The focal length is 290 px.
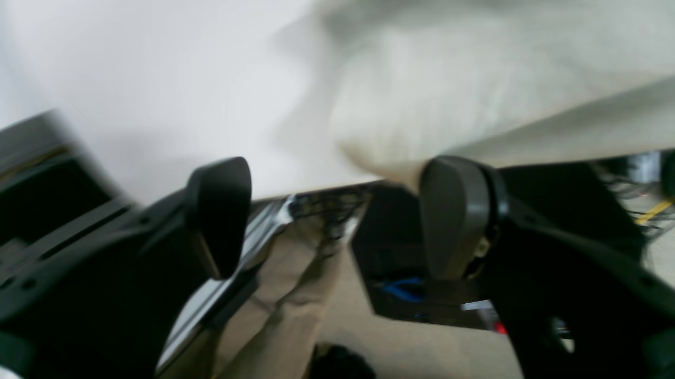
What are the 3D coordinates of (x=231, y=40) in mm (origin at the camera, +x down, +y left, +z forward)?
(-88, 64, 164)

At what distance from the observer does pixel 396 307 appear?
0.60 meters

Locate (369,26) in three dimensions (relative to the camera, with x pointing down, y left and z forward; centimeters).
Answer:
(-7.9, -1.2, 13.5)

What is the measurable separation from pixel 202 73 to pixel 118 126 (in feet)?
0.37

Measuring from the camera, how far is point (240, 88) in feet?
0.58

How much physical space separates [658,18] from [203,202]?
16.7 centimetres

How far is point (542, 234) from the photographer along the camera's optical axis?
0.06m

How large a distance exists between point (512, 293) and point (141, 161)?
0.947 ft

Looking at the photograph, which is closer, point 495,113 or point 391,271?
point 495,113

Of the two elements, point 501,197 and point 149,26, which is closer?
point 501,197

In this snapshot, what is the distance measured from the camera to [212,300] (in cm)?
52.2

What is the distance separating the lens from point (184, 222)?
0.08 metres

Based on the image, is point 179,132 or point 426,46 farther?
point 179,132

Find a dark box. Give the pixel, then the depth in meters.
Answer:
[400, 283], 0.567 meters

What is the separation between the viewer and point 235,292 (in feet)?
1.89

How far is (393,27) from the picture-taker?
132mm

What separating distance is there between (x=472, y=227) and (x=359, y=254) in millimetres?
525

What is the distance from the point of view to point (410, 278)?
1.810 feet
